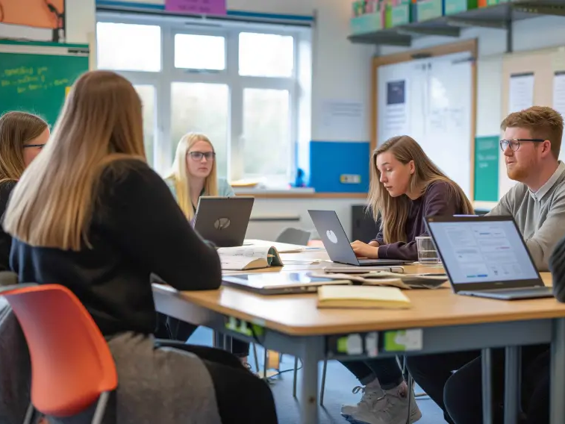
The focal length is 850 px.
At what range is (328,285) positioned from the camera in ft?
7.11

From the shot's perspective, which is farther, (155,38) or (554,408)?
(155,38)

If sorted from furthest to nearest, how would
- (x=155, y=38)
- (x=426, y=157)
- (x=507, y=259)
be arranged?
(x=155, y=38) → (x=426, y=157) → (x=507, y=259)

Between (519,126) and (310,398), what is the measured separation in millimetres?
1585

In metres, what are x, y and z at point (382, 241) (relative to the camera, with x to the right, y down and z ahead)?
(0.41, 0.12, 3.44)

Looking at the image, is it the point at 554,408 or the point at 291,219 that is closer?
the point at 554,408

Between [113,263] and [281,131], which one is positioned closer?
[113,263]

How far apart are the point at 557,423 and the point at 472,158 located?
3897 millimetres

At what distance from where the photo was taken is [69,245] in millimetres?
1910

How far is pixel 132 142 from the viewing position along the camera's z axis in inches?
79.4

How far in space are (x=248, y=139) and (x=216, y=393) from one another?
15.6 ft

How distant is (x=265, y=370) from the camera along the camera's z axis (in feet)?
13.0

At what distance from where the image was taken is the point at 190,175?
4.49 m

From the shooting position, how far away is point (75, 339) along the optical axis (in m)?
1.86

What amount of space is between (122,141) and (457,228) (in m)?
0.88

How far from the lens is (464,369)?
252cm

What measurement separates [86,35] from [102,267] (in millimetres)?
3887

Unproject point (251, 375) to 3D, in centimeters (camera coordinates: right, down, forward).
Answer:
(-7, 39, 201)

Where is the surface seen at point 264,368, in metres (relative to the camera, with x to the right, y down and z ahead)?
(-0.08, 0.74, 4.04)

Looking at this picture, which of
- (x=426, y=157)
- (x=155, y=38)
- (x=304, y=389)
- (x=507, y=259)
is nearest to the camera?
(x=304, y=389)

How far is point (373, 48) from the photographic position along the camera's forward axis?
660cm

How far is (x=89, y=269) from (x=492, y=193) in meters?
4.08

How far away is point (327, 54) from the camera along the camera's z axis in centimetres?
645
